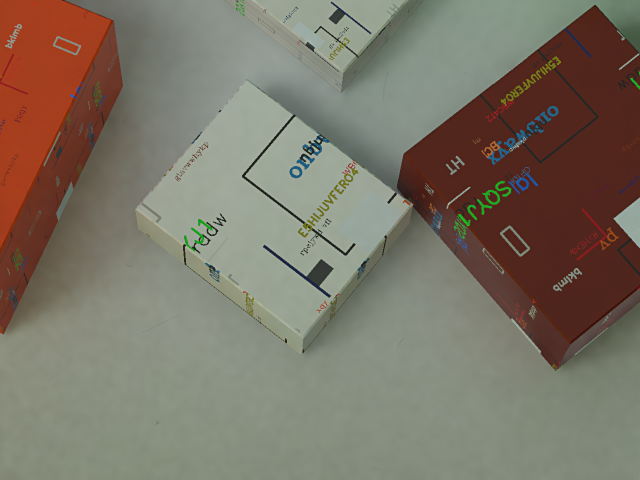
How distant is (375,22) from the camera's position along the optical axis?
38.50 inches

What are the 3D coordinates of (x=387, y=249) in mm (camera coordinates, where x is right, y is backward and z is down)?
(28, -975, 4)

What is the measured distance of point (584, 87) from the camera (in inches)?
37.45

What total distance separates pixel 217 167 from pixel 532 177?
12.9 centimetres

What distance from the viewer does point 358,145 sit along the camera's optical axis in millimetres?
990

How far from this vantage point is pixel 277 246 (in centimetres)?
94.6

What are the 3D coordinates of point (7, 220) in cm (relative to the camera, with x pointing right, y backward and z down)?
(-12.1, -89.6, -0.8)

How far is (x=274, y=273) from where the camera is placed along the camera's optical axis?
94.2 centimetres

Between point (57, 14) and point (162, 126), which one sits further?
point (162, 126)

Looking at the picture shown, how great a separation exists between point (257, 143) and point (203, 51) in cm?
6.4

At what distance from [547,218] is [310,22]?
0.438 feet

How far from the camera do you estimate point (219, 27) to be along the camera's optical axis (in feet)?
3.293

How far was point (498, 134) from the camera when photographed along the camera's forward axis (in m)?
0.944

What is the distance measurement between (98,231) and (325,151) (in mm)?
102

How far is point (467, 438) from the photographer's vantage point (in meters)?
0.955

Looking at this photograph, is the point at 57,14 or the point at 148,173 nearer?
the point at 57,14

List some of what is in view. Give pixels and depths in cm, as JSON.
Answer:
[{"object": "box", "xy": [544, 187], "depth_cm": 93.8}]
